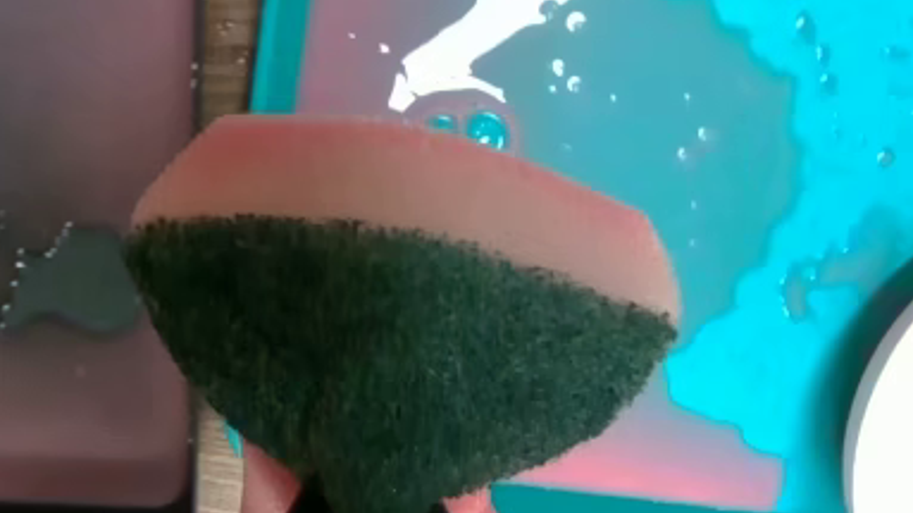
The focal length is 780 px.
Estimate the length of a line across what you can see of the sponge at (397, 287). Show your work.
True size ~ 4.1 cm
Edges: (250, 441), (519, 160)
Size in the image = sqrt((519 - 250)**2 + (441 - 160)**2) = 389 px
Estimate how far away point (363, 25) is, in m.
0.260
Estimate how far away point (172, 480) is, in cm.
29.7
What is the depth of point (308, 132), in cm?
8.2
